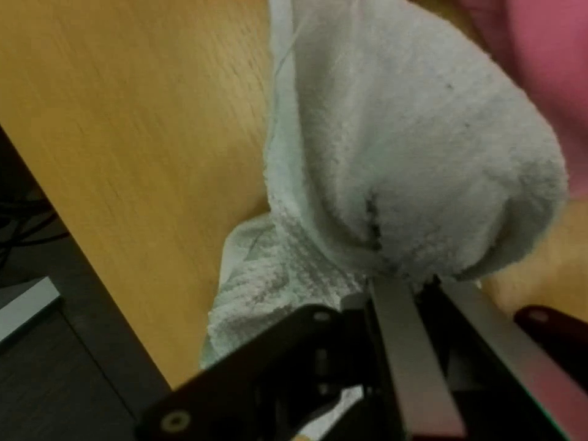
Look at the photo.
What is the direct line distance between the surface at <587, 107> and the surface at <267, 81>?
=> 4.9 inches
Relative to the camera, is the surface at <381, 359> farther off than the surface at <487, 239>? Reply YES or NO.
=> NO
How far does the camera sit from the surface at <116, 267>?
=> 11.3 inches
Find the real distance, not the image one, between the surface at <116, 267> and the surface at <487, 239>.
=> 9.1 inches
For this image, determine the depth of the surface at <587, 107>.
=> 5.7 inches
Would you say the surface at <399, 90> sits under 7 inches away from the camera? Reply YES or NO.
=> YES
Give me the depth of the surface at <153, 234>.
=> 10.4 inches
